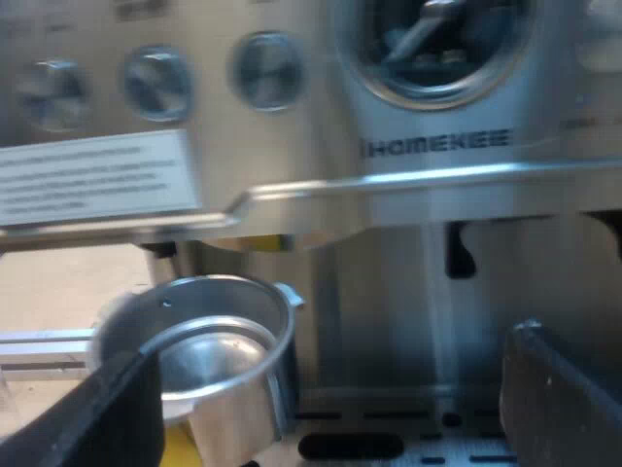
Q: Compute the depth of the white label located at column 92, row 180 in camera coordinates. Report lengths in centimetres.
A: 17.6
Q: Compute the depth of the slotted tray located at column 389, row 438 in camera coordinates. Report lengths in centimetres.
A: 32.0
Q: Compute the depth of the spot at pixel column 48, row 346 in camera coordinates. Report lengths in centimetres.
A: 48.8
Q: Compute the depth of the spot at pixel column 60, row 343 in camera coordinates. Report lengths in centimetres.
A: 48.8
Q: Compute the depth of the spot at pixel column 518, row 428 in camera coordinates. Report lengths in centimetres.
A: 10.3
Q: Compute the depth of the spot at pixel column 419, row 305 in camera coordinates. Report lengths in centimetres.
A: 32.6
